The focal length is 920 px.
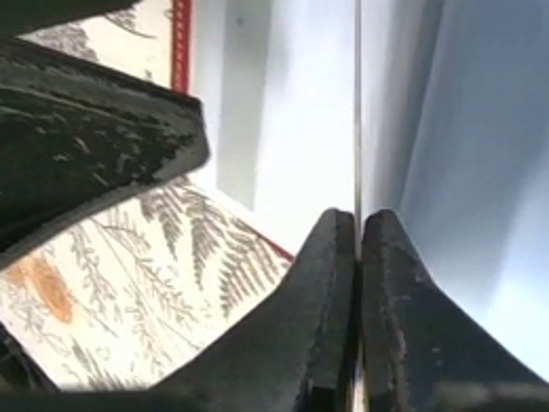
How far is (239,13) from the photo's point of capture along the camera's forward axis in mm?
196

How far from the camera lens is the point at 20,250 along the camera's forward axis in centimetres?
17.2

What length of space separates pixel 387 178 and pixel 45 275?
22.2 centimetres

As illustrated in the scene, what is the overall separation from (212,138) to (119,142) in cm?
5.3

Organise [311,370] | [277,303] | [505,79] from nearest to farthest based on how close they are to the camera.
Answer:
1. [311,370]
2. [277,303]
3. [505,79]

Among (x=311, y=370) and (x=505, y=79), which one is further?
(x=505, y=79)

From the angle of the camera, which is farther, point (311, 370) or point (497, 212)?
point (497, 212)

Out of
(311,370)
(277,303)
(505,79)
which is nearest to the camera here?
(311,370)

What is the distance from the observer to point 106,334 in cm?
35.0

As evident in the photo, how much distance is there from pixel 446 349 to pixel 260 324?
2.0 centimetres

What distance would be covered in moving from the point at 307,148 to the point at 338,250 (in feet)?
0.26

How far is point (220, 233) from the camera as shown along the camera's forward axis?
0.26 metres

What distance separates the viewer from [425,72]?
16.7 cm

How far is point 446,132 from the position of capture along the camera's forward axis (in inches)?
6.62

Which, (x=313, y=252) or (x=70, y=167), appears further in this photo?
(x=70, y=167)

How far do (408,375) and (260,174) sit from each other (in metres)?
0.14

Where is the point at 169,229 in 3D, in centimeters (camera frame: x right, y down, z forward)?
(-3.1, 0.6, 28.1)

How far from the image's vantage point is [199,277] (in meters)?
0.28

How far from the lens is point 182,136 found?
0.578 ft

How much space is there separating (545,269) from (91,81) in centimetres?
8.6

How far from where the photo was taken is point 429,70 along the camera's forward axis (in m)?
0.17

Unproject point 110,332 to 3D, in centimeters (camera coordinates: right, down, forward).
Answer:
(-5.9, 4.5, 34.8)

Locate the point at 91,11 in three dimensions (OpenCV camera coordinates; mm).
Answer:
(-44, -48, 224)
